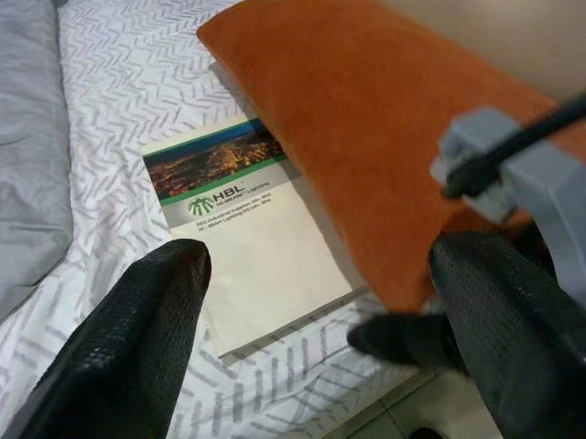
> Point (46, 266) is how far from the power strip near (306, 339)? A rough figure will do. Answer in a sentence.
There isn't a power strip in this view.
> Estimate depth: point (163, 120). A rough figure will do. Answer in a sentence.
I'd say 49 cm.
